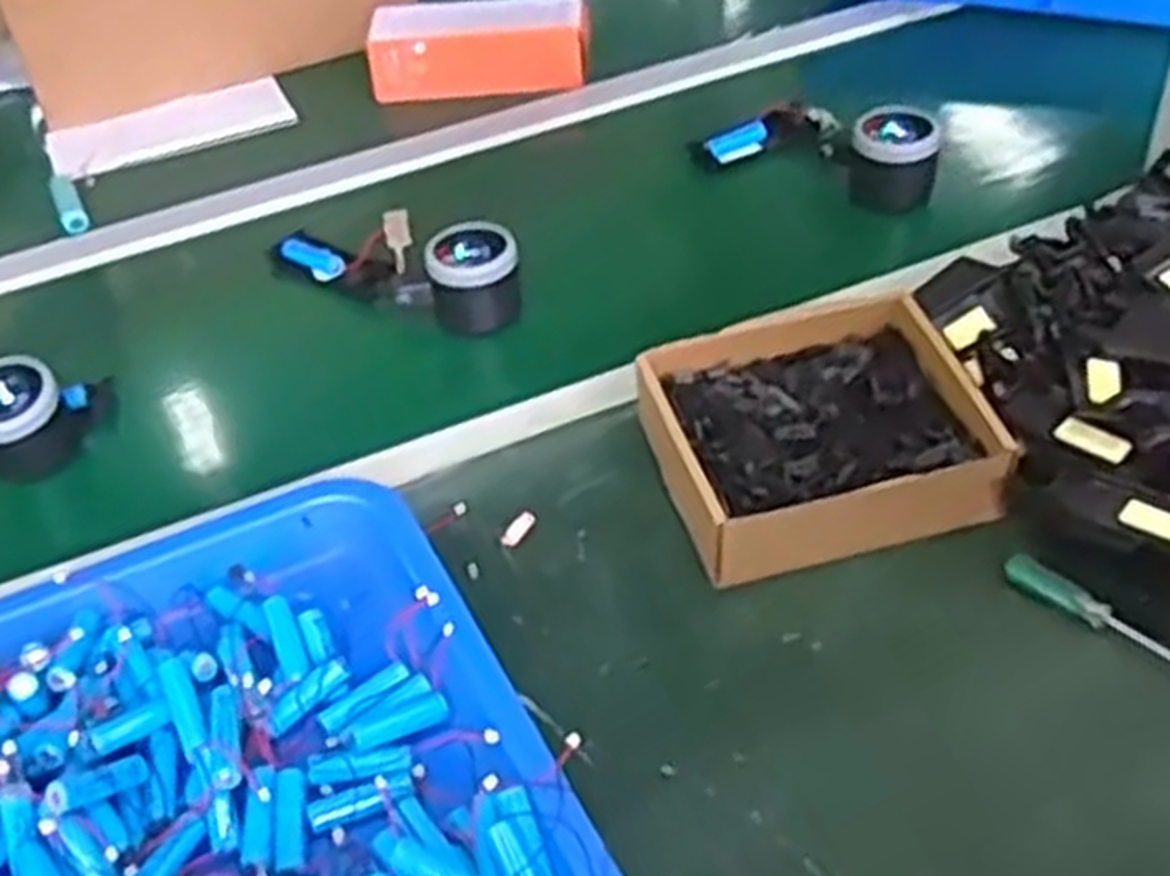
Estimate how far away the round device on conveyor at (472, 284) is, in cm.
85.4
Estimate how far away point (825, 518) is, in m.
0.69
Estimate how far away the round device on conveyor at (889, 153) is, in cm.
92.0
